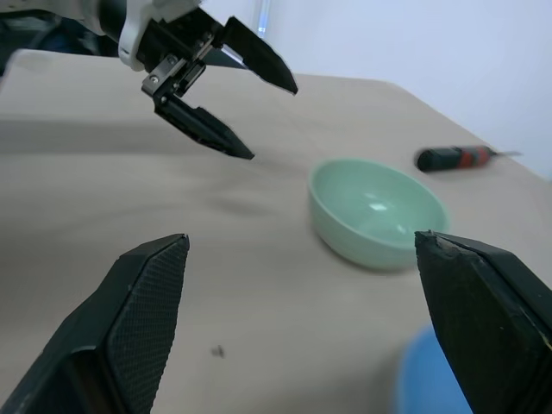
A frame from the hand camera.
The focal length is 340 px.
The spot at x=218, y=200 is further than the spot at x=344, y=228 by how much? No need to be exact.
About 7 cm.

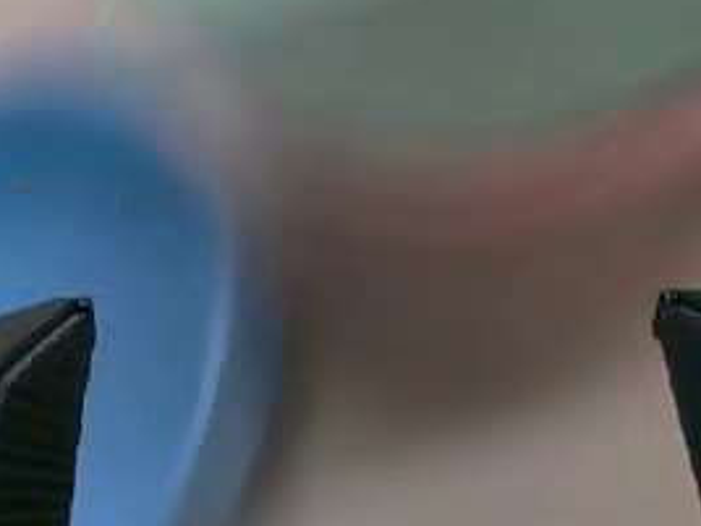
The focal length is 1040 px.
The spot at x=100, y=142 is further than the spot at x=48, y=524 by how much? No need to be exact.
About 16 cm.

